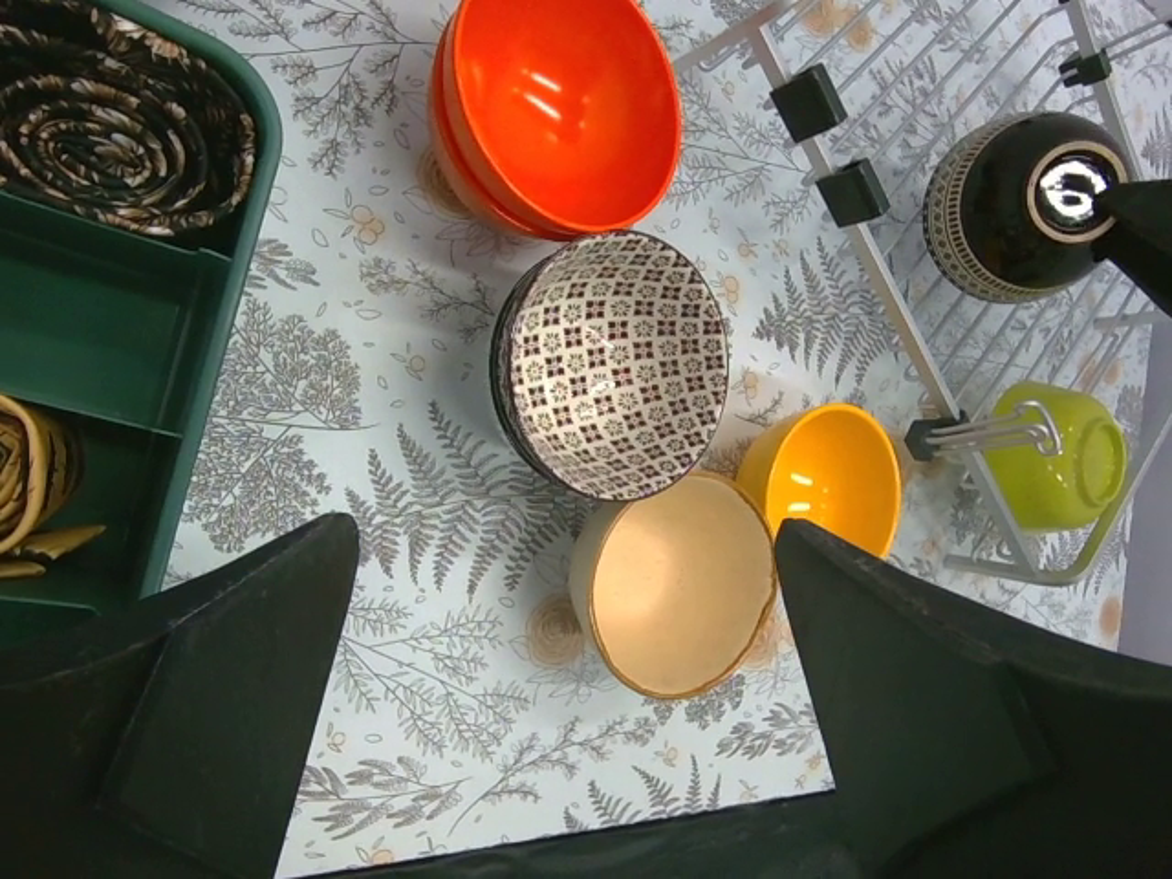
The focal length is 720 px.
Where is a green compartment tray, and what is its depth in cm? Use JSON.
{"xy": [116, 319], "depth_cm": 27.9}
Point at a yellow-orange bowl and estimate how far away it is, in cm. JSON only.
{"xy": [824, 467], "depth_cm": 43.8}
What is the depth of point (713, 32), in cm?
42.1
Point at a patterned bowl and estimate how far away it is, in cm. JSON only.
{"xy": [612, 347], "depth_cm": 36.1}
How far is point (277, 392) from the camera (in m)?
0.312
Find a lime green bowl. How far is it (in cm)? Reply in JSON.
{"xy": [1055, 493], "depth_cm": 46.3}
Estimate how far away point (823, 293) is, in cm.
47.5
